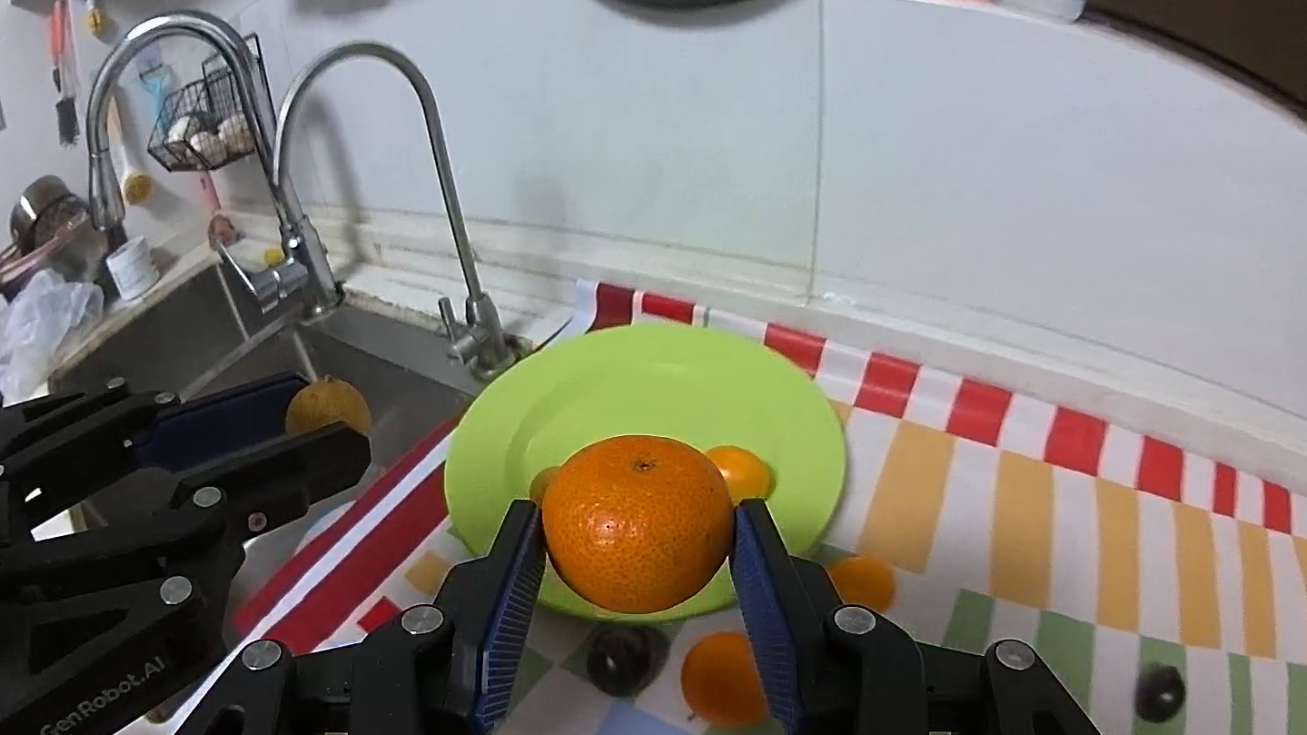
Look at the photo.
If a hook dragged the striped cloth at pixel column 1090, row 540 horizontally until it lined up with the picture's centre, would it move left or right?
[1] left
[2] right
[1]

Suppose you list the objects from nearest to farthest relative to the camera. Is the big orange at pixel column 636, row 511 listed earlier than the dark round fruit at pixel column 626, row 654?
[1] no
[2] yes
[2]

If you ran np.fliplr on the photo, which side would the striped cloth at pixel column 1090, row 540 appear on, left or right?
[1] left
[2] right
[1]

